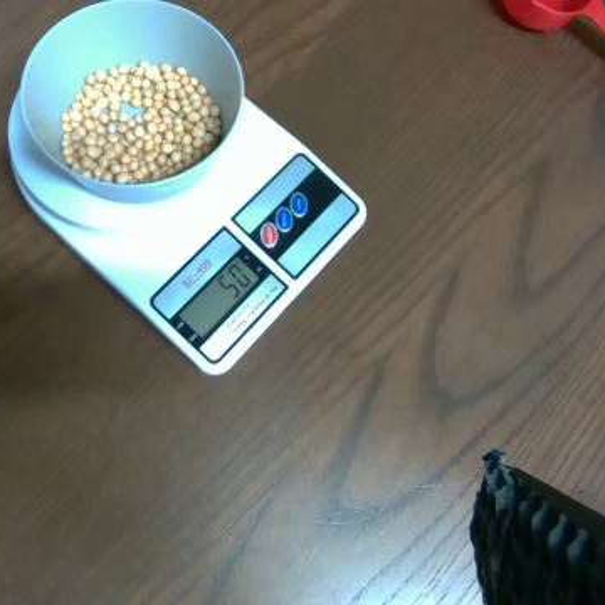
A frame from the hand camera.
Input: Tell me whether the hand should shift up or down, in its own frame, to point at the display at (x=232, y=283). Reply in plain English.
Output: It's down in the gripper's frame.
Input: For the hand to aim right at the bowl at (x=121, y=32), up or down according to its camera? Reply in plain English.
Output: In the picture, up.
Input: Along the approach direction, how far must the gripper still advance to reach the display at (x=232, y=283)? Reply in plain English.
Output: Roughly 23.7 cm.
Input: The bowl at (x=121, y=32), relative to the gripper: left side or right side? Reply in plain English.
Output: Left for the bowl at (x=121, y=32).
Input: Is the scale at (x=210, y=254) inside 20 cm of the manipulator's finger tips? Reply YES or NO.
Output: NO
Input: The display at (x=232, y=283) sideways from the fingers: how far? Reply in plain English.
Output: 0.6 cm to the right, approximately.
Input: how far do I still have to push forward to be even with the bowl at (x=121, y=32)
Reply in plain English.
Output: Looks like 29.3 cm.
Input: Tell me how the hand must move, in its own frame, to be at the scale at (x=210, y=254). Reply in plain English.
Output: It's 0.8 cm to the left, 5.0 cm down and 24.6 cm forward in the gripper's frame.
